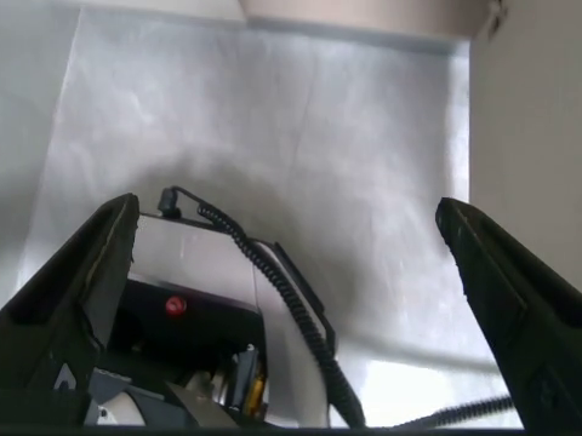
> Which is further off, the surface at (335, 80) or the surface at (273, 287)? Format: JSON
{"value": "surface at (335, 80)"}
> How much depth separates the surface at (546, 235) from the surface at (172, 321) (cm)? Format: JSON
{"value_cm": 13}
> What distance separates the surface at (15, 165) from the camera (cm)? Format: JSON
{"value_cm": 80}
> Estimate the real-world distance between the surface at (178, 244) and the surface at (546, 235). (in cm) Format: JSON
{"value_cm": 44}
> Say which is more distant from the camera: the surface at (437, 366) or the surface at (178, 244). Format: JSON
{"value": "surface at (437, 366)"}
